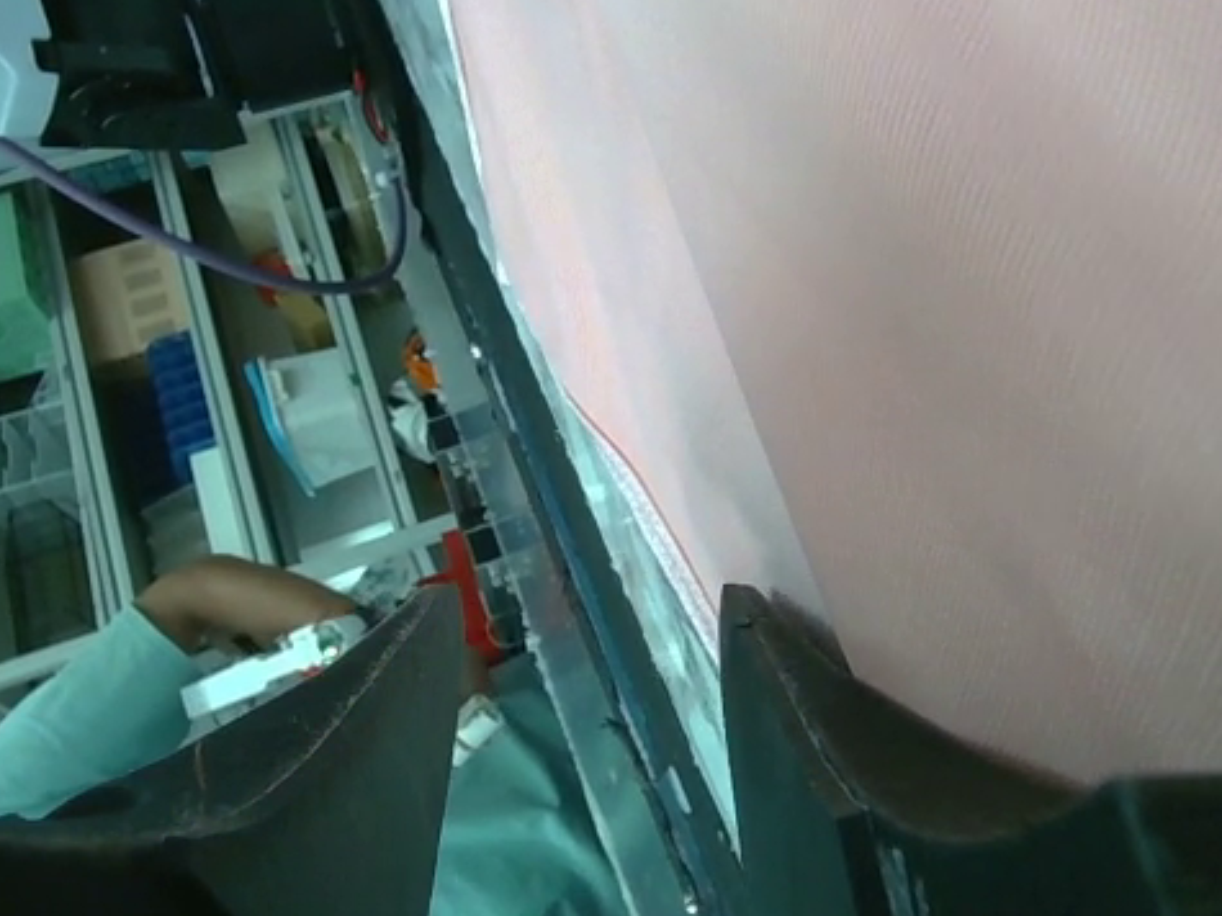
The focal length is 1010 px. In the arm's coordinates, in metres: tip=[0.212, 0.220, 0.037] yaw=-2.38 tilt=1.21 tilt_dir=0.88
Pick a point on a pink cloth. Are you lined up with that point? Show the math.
Pink cloth: pixel (968, 212)
Where the gripper would land if it went straight down: (741, 556)
Offset right in the image ~ 0.022 m
Offset up in the image ~ 0.087 m
Image right, in the arm's axes = (cos(yaw), sin(yaw)) = (cos(-2.38), sin(-2.38)) = (-0.724, -0.690)
Image up, in the arm's axes = (-sin(yaw), cos(yaw)) = (0.690, -0.724)
Move = offset right * image right + offset up * image up = 0.022 * (-0.724, -0.690) + 0.087 * (0.690, -0.724) = (0.044, -0.078) m
Target = tip + move = (0.212, 0.220) + (0.044, -0.078) = (0.256, 0.142) m
Distance to move = sqrt(0.044**2 + (-0.078)**2) = 0.090 m
Lined up (within 0.02 m)? 0.090 >= 0.02, so no
